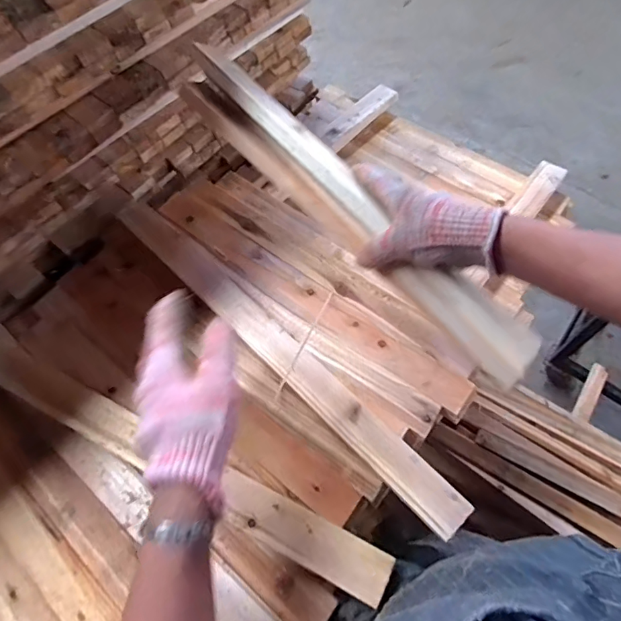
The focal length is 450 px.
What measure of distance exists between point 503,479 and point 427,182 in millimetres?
831

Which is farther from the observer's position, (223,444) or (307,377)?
(307,377)

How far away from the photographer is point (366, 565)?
0.438m

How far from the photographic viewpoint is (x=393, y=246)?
405 mm

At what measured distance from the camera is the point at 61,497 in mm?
523

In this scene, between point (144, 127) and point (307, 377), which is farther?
point (144, 127)

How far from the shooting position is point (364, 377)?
0.535 meters

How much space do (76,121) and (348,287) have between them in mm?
413

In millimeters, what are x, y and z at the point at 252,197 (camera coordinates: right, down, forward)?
(-89, -181, 697)

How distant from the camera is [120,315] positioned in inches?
24.33

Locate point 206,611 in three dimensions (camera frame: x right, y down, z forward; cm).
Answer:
(-6.9, 20.1, 33.5)

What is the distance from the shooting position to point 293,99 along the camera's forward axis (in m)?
0.838

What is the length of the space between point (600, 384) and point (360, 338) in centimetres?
119.4

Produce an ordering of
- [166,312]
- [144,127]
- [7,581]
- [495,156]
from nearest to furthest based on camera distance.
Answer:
[166,312] → [7,581] → [144,127] → [495,156]

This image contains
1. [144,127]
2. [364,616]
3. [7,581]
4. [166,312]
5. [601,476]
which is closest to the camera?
[166,312]

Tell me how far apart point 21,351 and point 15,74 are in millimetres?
328

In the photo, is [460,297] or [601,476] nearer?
[460,297]

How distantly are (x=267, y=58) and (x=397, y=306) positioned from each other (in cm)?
48.7

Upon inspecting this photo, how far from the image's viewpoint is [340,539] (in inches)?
17.76

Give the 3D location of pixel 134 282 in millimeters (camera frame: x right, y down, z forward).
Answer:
(-241, -44, 637)

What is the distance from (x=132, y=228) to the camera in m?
0.660

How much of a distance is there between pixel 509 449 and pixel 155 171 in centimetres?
107.4

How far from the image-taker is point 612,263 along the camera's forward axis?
33.8cm
